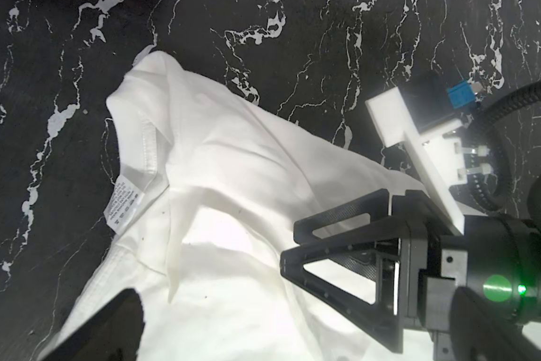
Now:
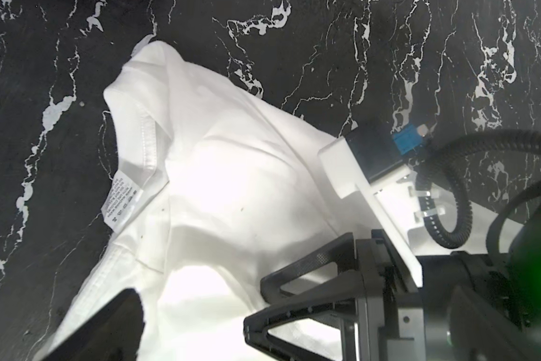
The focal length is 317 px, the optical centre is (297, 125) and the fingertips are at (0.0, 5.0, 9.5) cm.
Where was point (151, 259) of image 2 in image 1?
[151, 260]
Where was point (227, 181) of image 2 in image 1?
[224, 185]
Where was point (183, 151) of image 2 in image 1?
[183, 156]
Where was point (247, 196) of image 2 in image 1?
[245, 198]
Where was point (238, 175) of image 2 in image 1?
[236, 178]
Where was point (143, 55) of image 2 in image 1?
[144, 64]
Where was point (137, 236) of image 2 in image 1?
[138, 238]
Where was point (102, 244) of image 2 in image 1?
[104, 246]
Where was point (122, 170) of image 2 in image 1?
[124, 174]
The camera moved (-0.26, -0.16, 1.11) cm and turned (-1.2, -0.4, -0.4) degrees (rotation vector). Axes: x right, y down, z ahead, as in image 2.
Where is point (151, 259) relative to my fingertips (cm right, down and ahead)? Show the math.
Match in image 1: (151, 260)
Lens distortion: small
With the camera's turn undone = (151, 260) rotated by (1.2, 0.4, 0.4) degrees = (154, 251)
Parallax in y = 251 - 259 = -8 px, too small to triangulate
Depth by eye ≈ 21.9 cm
Right of the camera ≈ -10.1 cm
Down from the camera ≈ 8.6 cm
Offset = (right, down, depth) - fingertips = (-10.1, 8.6, 21.9) - (0.0, 5.0, 9.5) = (-10.1, 3.6, 12.4) cm
Would closing now pinch that exact spot? no
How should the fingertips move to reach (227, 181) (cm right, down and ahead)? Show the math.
Match in image 1: (224, 185)
Lens distortion: small
With the camera's turn undone = (224, 185) rotated by (1.2, 0.4, 0.4) degrees = (226, 178)
Parallax in y = 178 - 181 = -3 px, too small to triangulate
Depth by eye ≈ 24.5 cm
Right of the camera ≈ -5.4 cm
Down from the camera ≈ 4.0 cm
Offset = (right, down, depth) - fingertips = (-5.4, 4.0, 24.5) - (0.0, 5.0, 9.5) = (-5.4, -1.0, 15.0) cm
Would closing now pinch that exact spot? no
